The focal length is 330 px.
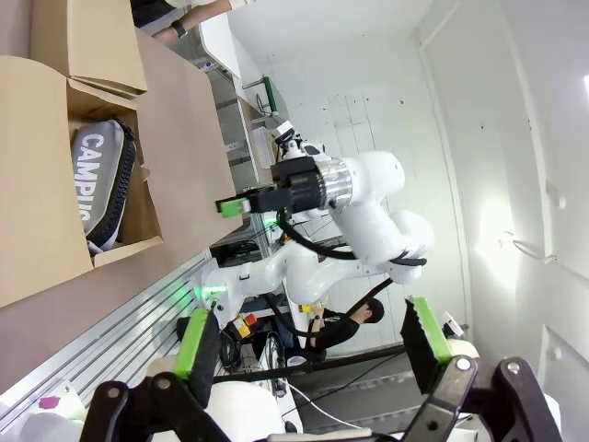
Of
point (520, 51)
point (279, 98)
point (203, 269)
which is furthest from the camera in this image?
point (279, 98)

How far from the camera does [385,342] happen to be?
358.6 cm

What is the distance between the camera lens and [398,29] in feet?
9.213

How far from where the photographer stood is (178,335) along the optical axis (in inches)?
34.11

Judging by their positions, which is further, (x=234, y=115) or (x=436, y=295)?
(x=436, y=295)

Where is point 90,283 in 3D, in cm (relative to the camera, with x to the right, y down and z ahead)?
(-30.3, 8.5, 42.8)

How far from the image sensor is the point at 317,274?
97.2 centimetres

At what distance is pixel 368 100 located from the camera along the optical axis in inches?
124.52

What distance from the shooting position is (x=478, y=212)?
2.789m

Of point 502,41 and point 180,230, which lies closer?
point 180,230

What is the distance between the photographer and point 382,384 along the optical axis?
317.9 centimetres

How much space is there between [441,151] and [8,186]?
3.534 meters

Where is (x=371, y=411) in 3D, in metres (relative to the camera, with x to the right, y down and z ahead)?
(0.753, 1.812, 2.867)

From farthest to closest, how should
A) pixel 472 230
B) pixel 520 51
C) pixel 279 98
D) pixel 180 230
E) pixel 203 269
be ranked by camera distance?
pixel 472 230 → pixel 279 98 → pixel 520 51 → pixel 203 269 → pixel 180 230

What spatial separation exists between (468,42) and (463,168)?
124.5 centimetres

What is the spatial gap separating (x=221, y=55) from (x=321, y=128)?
1924mm

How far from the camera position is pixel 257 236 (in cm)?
209.7

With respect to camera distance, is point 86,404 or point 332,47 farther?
point 332,47

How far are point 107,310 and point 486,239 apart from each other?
308.1 centimetres

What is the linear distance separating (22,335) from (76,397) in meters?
0.248

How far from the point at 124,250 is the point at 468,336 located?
4082 mm

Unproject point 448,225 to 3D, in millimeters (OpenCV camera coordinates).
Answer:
(1656, -9, 3329)

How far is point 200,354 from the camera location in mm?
106
